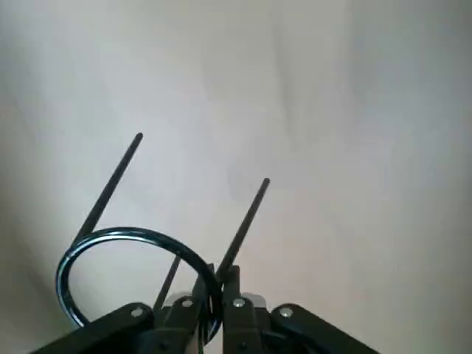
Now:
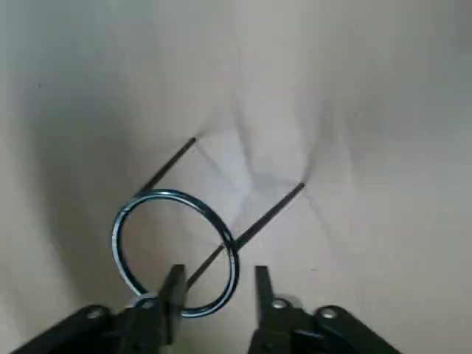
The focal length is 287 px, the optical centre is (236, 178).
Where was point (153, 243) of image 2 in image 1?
[20, 247]
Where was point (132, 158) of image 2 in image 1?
out of view
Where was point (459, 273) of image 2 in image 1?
hidden
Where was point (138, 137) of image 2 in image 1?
out of view
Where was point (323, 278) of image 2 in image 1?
[148, 270]
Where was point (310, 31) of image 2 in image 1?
[113, 105]
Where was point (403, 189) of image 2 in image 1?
[188, 214]
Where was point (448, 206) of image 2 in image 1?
[216, 226]
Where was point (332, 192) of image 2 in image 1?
[145, 215]
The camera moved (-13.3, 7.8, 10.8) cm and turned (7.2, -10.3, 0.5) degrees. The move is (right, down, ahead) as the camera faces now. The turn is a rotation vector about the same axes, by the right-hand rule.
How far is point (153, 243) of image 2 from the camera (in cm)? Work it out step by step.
In image 1: (20, 247)
Lens distortion: small
With the camera's turn undone = (20, 247) rotated by (-7.2, 10.3, -0.5) degrees = (87, 278)
Parallax in x = 87 - 153 = -66 px
Pixels from centre = 87 - 236 = -149 px
Depth = (focal length · move right - pixels from centre · move ahead) / parallax = (287 · (-13.3) - (-149) · 10.8) / (-66) = (-3817.1 - (-1609.2)) / (-66) = -2207.9 / (-66) = 33.5 cm
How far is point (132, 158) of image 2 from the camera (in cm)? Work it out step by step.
In image 1: out of view, so can't triangulate
Depth by eye ≈ 30.3 cm
